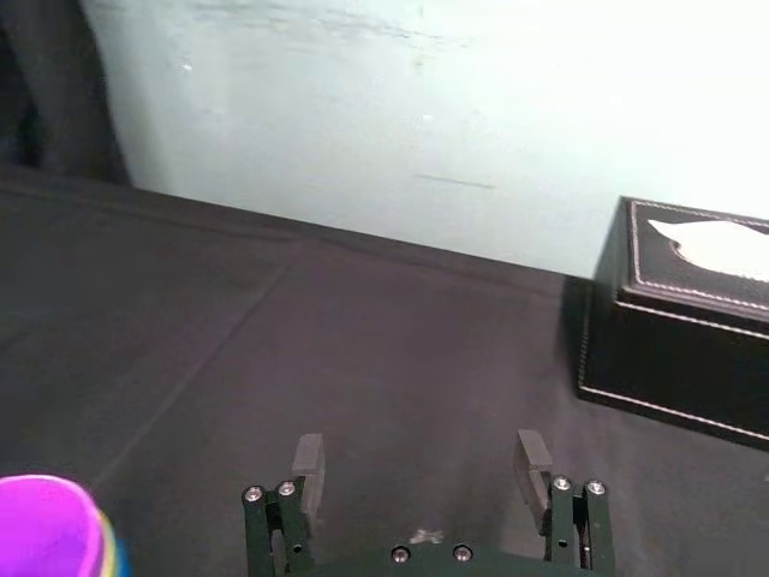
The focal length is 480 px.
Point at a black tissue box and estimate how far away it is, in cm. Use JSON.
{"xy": [674, 349], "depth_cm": 27.5}
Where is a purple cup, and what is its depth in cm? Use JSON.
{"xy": [52, 537], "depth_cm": 17.0}
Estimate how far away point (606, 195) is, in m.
0.635
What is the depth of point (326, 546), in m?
0.244
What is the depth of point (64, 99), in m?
0.655
